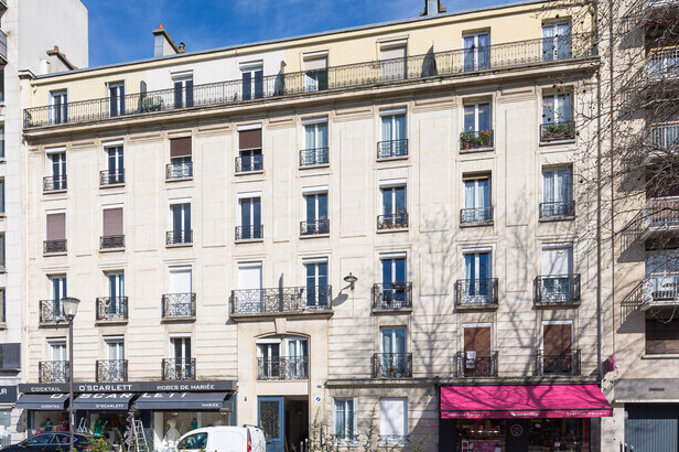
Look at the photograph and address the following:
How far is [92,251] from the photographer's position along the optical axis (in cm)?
2628

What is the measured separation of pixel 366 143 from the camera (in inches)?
957

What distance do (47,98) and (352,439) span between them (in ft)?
63.5

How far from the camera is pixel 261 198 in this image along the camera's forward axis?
25.0 metres

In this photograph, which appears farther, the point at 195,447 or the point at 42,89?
the point at 42,89

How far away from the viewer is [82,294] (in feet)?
85.7

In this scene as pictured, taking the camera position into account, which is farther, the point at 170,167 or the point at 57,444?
the point at 170,167

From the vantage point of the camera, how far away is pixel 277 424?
78.2 feet

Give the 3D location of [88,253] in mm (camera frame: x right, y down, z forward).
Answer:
(-10270, 1103, 26308)

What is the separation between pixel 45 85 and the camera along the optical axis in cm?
2822

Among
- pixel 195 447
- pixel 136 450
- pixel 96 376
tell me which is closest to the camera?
pixel 136 450

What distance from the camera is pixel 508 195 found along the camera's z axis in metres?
23.0

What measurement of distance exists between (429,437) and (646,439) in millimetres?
7115

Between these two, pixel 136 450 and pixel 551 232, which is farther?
pixel 551 232

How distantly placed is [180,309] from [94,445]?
12988mm

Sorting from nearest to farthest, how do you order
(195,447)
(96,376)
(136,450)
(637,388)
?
(136,450) → (195,447) → (637,388) → (96,376)

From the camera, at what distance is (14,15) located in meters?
28.4

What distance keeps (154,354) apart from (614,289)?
16991 millimetres

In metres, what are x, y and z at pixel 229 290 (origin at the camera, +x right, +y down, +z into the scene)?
(-4.22, 2.48, 24.80)

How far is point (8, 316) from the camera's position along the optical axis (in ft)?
87.7

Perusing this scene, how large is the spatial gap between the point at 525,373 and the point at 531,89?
992cm

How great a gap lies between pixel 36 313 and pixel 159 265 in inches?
230

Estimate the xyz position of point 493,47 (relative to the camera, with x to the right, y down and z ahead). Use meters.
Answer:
(5.58, -6.46, 23.61)
